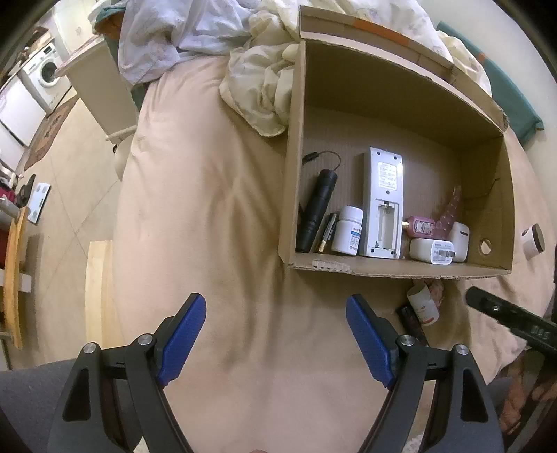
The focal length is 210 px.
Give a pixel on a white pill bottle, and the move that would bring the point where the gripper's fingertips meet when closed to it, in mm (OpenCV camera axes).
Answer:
[346,230], offset (68, -41, 67)

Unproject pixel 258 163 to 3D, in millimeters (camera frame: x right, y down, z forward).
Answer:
(-21, -85, 238)

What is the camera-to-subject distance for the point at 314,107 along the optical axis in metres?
0.219

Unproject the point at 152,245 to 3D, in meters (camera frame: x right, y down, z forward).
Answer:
(-0.136, 0.009, 0.207)

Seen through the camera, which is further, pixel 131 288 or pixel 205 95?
pixel 205 95

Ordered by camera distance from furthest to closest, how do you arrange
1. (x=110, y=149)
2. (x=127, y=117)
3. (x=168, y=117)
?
(x=110, y=149)
(x=127, y=117)
(x=168, y=117)

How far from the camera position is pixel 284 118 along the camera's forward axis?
0.229 meters

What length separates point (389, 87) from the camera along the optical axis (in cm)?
15.5

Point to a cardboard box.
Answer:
(397, 268)

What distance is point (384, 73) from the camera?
137 millimetres

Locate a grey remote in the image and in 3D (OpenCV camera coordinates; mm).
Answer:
(381, 206), at (111, -33, 205)

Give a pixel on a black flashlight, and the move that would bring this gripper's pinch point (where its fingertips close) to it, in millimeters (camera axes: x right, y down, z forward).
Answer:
(317, 211), offset (40, -60, 73)

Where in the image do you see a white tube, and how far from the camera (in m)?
(423, 303), 0.184 m

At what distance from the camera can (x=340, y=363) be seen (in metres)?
0.180

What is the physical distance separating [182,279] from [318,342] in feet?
0.482

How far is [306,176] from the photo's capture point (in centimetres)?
22.1

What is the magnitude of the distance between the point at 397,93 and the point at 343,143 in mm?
89

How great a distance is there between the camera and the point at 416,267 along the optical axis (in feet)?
0.537

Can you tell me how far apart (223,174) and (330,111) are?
0.148m

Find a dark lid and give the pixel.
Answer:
[538,237]

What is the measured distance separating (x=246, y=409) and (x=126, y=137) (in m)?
0.998

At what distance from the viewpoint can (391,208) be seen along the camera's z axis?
0.676 feet
